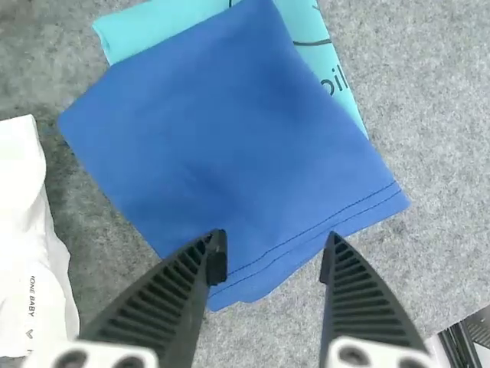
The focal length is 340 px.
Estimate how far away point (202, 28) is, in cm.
21.2
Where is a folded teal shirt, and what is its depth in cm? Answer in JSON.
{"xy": [341, 77], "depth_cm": 25.3}
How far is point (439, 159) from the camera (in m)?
0.299
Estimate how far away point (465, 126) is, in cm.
30.5
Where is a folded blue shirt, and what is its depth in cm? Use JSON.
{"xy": [230, 146], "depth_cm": 20.7}
